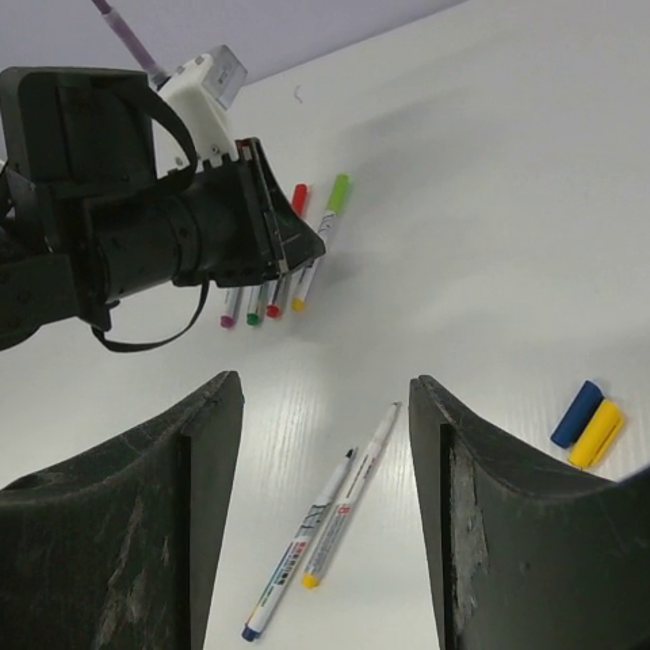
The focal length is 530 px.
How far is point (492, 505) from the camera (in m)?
0.066
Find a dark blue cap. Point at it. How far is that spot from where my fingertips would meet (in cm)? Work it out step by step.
Where the fingertips would meet: at (335, 381), depth ≈ 14.9 cm
Dark blue cap: at (589, 396), depth ≈ 30.9 cm
Ahead = object depth - fingertip depth = 30.9 - 14.9 = 16.0 cm
Right of the fingertips ≈ 14.5 cm
Down from the fingertips ≈ 2.7 cm
Total distance = sqrt(ahead^2 + right^2 + down^2) = sqrt(16.0^2 + 14.5^2 + 2.7^2) = 21.8 cm
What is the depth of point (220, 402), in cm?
13.1
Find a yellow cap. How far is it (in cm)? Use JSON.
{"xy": [608, 420], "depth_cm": 29.9}
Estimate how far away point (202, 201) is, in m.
0.331
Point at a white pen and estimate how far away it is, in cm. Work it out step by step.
Pixel: (337, 524)
Edges: (306, 587), (395, 402)
Span in the image = sqrt((395 - 306)^2 + (587 - 402)^2) = 205 px
Physical span ≈ 13.0 cm
Depth = focal length * physical span / span in the image = 530 * 13.0 / 205 = 33.6 cm
